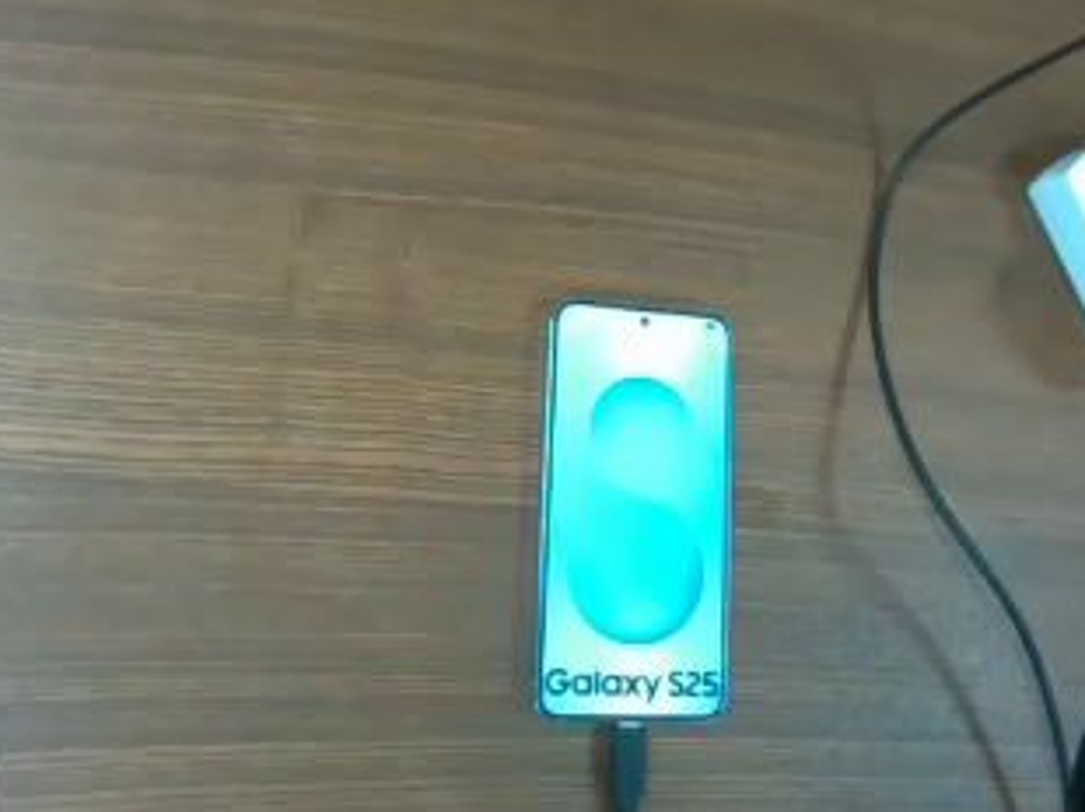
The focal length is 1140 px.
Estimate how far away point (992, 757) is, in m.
0.441
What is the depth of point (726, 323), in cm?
42.9
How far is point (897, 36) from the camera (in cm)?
48.7
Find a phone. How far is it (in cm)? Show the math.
Location: (635, 491)
Edges: (629, 720), (643, 310)
Size in the image = √((643 - 629)² + (720 - 310)²) = 410 px
Actual size ≈ 14.5 cm
Distance from the camera = focal length · actual size / size in the image = 1140 · 14.5 / 410 = 40.3 cm
